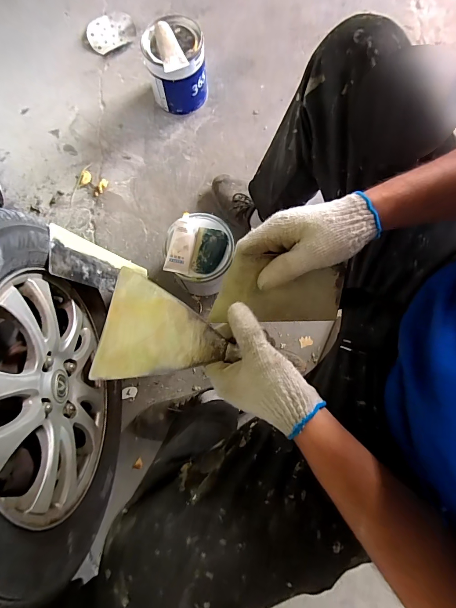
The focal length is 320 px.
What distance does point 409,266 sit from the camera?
0.397 meters

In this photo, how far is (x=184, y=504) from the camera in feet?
1.024

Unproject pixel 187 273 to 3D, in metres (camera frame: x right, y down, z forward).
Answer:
(-0.085, -0.064, 0.680)

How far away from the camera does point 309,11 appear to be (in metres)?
0.910

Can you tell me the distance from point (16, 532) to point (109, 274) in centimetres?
44.3

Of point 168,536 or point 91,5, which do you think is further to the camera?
point 91,5

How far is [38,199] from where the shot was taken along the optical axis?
34.37 inches

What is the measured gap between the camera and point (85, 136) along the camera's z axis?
906mm

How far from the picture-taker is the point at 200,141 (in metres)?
0.888

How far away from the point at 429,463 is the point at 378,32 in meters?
0.453

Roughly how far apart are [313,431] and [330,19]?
1.135 metres

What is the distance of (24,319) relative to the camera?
45.0cm

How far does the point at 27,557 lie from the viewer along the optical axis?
364 mm

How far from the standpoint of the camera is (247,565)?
11.39 inches

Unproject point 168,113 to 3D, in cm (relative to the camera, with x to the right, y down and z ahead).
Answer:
(-16.6, -53.0, 90.4)

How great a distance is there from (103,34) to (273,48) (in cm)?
50.6

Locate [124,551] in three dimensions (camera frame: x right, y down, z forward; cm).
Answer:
(-9.1, 21.8, 28.6)

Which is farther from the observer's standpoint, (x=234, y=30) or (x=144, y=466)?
(x=234, y=30)

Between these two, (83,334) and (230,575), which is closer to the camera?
(230,575)

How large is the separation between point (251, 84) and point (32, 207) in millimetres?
697

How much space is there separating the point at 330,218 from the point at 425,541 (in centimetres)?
29.2

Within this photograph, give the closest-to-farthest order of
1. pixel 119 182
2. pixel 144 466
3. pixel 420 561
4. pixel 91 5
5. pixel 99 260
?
pixel 420 561
pixel 99 260
pixel 144 466
pixel 119 182
pixel 91 5

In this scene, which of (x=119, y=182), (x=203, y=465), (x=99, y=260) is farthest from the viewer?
(x=119, y=182)
